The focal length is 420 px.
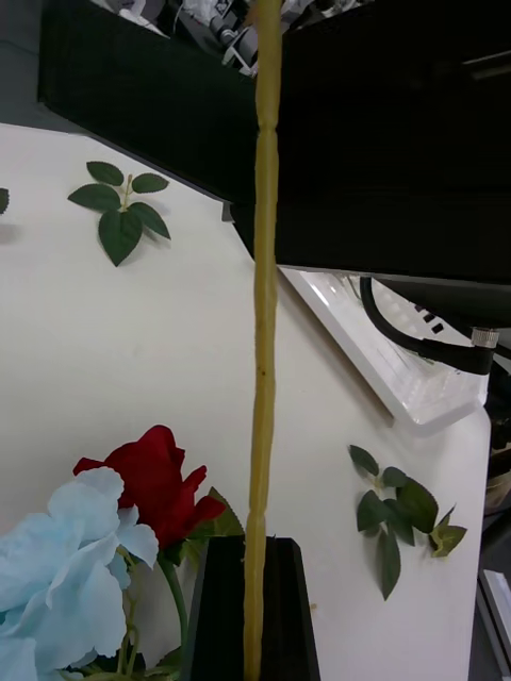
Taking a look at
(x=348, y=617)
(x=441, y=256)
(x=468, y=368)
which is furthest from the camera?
(x=348, y=617)

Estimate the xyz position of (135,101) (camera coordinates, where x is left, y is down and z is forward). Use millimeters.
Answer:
(26, -54, 93)

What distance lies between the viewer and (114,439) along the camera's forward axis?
0.310m

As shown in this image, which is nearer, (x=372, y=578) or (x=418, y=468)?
(x=372, y=578)

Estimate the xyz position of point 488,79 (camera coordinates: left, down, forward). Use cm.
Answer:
(-4.3, -4.8, 7.5)

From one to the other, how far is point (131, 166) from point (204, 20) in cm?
386.3

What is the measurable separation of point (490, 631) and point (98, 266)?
81.60 inches

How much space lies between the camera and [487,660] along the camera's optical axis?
1596 mm

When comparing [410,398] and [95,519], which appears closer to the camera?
[95,519]

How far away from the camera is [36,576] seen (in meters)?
0.165

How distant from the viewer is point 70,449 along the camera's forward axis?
0.936 ft

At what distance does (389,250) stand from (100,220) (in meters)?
0.395

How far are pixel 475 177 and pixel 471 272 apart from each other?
19 millimetres

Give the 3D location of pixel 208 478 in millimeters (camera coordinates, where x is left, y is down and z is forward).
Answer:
(37, 114, 345)

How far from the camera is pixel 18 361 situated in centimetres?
29.6

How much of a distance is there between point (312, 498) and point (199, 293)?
9.85 inches

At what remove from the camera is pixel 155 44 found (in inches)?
3.63

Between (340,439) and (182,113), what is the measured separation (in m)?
0.446

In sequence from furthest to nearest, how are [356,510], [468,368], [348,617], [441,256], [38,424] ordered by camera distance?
1. [356,510]
2. [348,617]
3. [38,424]
4. [468,368]
5. [441,256]

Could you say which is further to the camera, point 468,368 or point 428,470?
point 428,470

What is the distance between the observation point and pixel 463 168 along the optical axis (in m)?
0.083

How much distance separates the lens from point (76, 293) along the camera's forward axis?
0.362m

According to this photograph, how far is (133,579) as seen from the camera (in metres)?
0.265
